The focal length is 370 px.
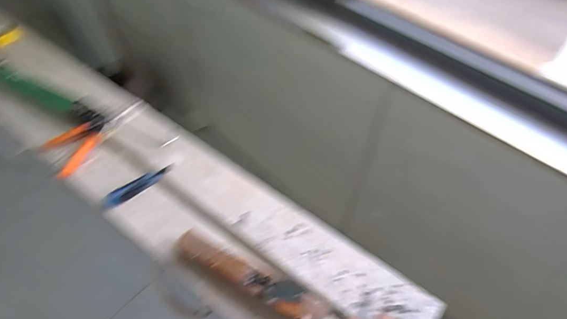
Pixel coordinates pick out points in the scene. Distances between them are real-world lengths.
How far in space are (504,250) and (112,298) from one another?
5.592 ft

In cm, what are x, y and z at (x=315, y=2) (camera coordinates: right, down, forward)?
(13.8, -67.4, 161.3)

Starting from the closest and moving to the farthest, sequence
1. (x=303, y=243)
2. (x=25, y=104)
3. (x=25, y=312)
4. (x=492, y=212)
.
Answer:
(x=303, y=243), (x=25, y=104), (x=25, y=312), (x=492, y=212)

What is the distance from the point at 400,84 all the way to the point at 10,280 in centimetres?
193.0

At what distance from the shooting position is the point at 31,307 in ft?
4.76

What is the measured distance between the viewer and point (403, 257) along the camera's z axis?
1.94m

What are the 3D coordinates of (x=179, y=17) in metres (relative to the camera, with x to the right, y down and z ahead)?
(-0.439, -0.599, 1.568)

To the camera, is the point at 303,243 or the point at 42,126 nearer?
the point at 303,243

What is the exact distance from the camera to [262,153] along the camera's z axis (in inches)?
79.29

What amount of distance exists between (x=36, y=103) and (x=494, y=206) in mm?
1889

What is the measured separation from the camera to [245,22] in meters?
1.64

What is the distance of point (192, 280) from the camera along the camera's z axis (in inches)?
28.70

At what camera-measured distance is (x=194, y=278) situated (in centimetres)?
72.7

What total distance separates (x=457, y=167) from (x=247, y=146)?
106.9 cm

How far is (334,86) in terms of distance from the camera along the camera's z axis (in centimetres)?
189.3

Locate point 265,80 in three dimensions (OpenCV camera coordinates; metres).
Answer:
(-0.090, -0.390, 1.842)

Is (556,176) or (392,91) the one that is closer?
(556,176)

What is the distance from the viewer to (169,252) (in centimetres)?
75.9

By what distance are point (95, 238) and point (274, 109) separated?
3.377ft

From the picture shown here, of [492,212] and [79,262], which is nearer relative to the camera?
[79,262]

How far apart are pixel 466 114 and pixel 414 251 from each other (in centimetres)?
72.6

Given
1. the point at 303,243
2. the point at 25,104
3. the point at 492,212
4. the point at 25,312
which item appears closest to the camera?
the point at 303,243

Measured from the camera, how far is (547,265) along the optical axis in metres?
1.50
